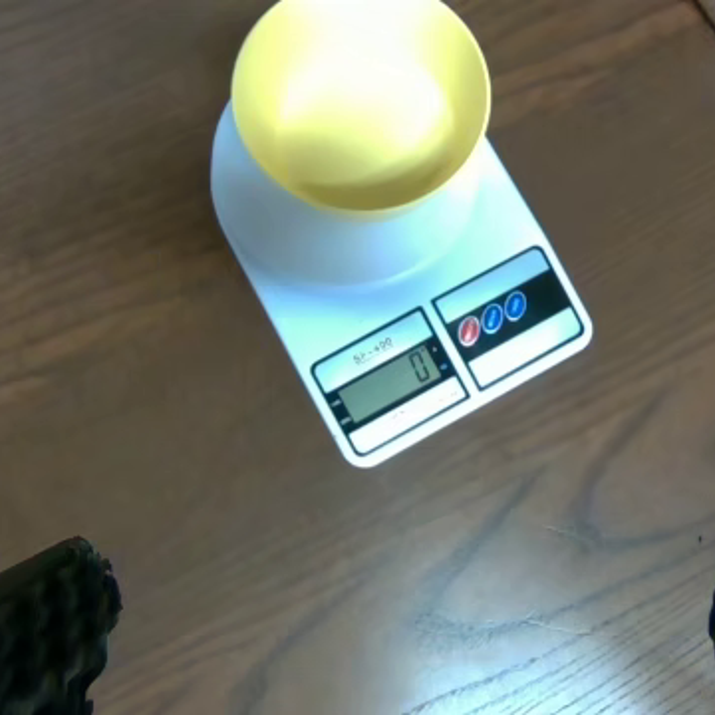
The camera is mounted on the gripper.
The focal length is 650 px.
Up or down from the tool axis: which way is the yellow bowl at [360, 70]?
Up.
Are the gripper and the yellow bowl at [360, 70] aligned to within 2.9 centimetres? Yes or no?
No.
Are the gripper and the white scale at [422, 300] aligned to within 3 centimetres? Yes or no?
No.
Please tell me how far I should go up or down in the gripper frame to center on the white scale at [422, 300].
Down 2.0 inches.
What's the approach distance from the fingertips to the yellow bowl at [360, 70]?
11.7 inches.
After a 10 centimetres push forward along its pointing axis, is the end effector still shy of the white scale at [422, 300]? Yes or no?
Yes.
